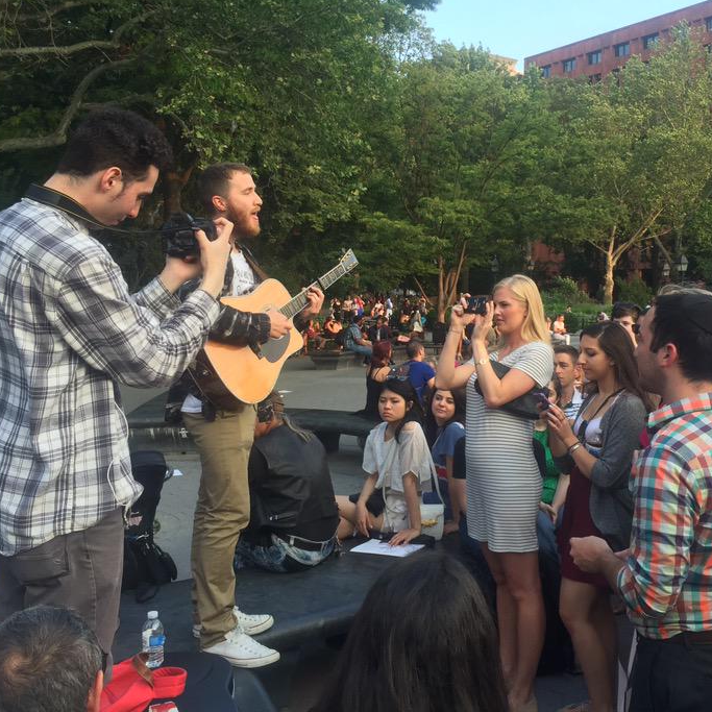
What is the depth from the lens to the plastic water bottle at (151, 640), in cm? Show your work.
Edges: (155, 610), (152, 670)
Physical size across the line of sight ≈ 19.9 cm
Size in the image = √((155 - 152)² + (670 - 610)²) = 60 px
Focal length ≈ 810 px
Depth = focal length × physical size / size in the image = 810 × 19.9 / 60 = 268.6 cm
